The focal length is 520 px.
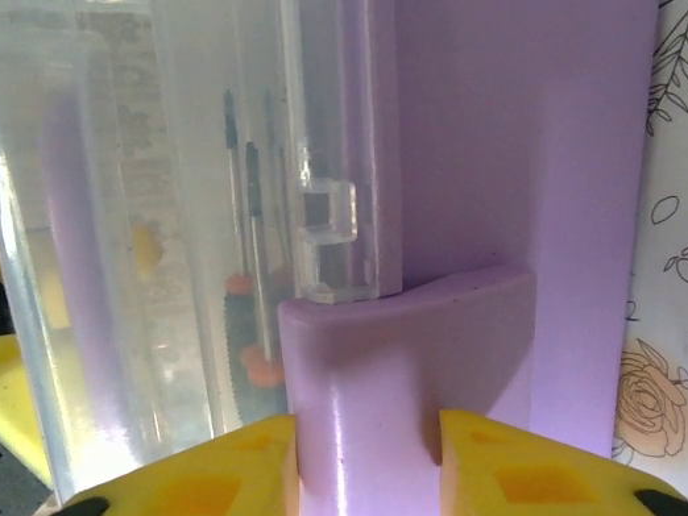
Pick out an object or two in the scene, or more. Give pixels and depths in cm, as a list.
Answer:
- purple latch [398,361]: 8.0 cm

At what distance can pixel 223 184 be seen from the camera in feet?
0.302

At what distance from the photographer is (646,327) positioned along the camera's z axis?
120 millimetres

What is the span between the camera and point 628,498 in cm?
6.1

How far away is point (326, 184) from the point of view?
0.080m

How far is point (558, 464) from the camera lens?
70 mm

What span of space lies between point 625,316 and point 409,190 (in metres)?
0.075

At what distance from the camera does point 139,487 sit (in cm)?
6.8

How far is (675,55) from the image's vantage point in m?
0.102

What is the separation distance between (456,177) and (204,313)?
0.054 m

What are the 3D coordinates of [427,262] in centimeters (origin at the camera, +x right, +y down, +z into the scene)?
(1.5, 0.1, 8.9)

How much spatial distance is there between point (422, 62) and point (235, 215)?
42mm

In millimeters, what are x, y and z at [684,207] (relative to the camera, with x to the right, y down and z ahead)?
(72, -11, 106)

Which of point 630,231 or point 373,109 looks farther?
point 630,231

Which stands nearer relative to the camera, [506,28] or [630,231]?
[506,28]

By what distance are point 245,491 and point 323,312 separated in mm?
26

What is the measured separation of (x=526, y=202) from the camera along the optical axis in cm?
9.6

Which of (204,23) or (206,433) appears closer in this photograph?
(204,23)
